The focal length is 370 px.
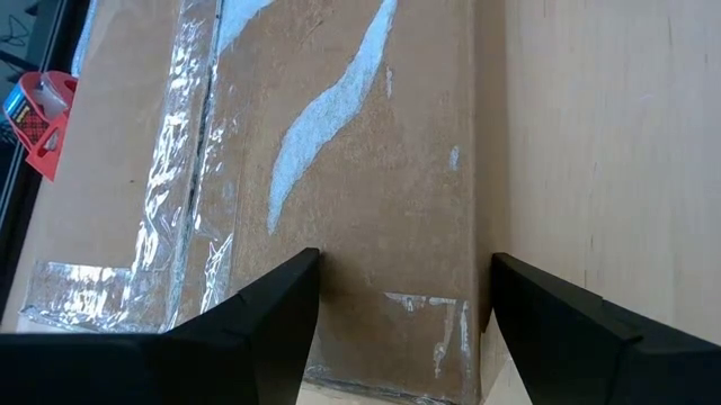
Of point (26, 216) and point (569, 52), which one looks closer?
point (569, 52)

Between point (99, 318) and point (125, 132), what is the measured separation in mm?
78

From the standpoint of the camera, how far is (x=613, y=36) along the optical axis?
16.7cm

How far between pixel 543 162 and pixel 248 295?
0.15 meters

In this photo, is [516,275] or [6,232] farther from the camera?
[6,232]

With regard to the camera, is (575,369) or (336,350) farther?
(336,350)

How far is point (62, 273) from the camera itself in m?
0.16

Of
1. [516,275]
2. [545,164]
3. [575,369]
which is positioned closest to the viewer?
[575,369]

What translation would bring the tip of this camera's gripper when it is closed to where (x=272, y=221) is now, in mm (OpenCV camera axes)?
(-39, -14, 5)

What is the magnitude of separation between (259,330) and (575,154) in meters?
0.16

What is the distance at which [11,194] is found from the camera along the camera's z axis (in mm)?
516

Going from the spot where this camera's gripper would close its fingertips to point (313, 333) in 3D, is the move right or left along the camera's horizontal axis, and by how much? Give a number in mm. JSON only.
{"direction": "left", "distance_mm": 23}

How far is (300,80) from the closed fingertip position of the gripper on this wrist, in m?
0.07

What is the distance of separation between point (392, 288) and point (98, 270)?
0.416 feet

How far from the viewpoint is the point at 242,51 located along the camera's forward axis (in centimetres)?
13.4

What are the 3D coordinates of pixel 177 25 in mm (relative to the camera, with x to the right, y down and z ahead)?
(-79, -77, 153)

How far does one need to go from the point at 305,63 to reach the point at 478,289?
0.289 ft

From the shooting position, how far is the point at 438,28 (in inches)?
4.00

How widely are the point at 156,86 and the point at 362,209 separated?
11.5cm

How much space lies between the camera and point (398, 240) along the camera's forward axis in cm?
9.6

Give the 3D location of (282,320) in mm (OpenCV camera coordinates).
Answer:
(-16, 23, 72)

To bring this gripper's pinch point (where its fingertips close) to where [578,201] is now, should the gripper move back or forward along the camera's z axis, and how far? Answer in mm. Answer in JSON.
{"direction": "forward", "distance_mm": 50}

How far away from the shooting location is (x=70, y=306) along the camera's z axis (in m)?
0.15

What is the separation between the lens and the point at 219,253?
12.2 cm

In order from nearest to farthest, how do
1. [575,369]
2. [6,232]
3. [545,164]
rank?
[575,369] < [545,164] < [6,232]

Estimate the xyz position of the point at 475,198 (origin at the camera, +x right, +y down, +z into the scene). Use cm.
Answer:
(2.8, -0.2, 9.0)

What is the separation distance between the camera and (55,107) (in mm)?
330
